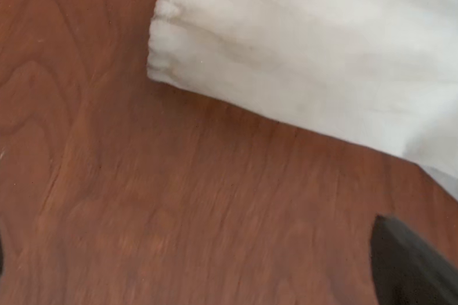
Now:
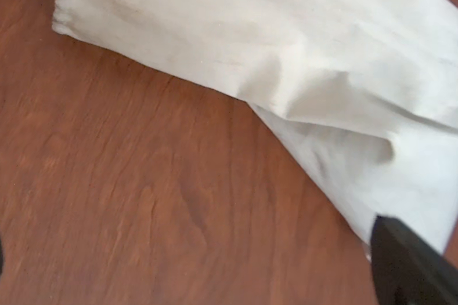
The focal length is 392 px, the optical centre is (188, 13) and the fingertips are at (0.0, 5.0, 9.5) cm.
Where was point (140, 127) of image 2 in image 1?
[265, 195]
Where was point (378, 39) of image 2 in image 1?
out of view
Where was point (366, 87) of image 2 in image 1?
out of view
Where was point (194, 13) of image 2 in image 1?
[331, 44]
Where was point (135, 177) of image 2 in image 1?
[266, 266]
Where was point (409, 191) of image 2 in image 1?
out of view
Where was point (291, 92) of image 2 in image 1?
out of view
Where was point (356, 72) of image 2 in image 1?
out of view
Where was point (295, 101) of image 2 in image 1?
out of view
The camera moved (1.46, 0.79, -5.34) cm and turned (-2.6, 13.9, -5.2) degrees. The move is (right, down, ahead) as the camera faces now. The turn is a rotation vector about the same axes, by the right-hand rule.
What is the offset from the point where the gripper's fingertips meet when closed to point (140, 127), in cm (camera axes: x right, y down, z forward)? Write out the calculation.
Same point in image 1: (265, 195)
Lens distortion: small
Without the rotation = (265, 195) rotated by (2.6, -13.9, 5.2) degrees = (153, 173)
Shift in y = 173 - 127 = 46 px
Pixels from centre = 173 - 13 = 160 px
Depth = (focal length * move down - pixels from centre * move ahead) / shift = (392 * 0.79 - 160 * (-5.34)) / 46 = (309.68 - (-854.4)) / 46 = 1164.08 / 46 = 25.3 cm
Right of the camera ~ -3.1 cm
Down from the camera ~ 6.9 cm
Offset = (right, down, depth) - fingertips = (-3.1, 6.9, 25.3) - (0.0, 5.0, 9.5) = (-3.1, 1.9, 15.8) cm
If I closed now, would that point be between the fingertips? no
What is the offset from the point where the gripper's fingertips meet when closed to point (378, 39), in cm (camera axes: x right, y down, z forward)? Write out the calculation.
Same point in image 1: out of view, so can't triangulate
Depth by eye ~ 22.1 cm
Right of the camera = (x - centre x) * depth / focal length = (378 - 188) * 22.1 / 392 = 10.7 cm
Down from the camera = (y - centre y) * depth / focal length = (39 - 13) * 22.1 / 392 = 1.5 cm
Offset = (right, down, depth) - fingertips = (10.7, 1.5, 22.1) - (0.0, 5.0, 9.5) = (10.7, -3.5, 12.6) cm
If I closed now, would that point be between the fingertips? no
